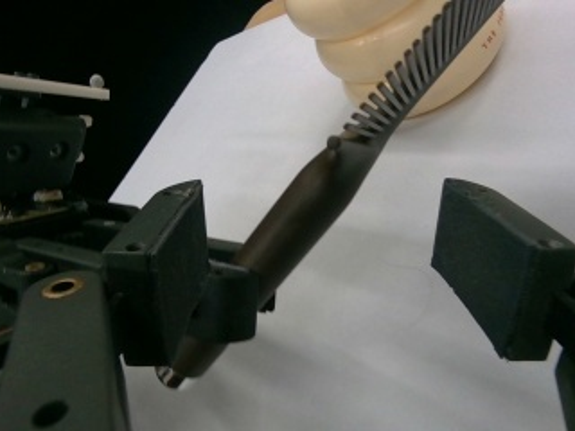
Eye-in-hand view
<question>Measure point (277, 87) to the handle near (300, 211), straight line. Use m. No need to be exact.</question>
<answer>Approximately 0.30 m</answer>
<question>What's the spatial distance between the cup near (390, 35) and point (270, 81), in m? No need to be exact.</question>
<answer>Approximately 0.22 m</answer>
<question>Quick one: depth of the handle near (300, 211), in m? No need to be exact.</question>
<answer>Approximately 0.11 m</answer>
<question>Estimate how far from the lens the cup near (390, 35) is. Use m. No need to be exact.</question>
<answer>Approximately 0.20 m</answer>
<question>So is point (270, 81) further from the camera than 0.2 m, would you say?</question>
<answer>Yes</answer>
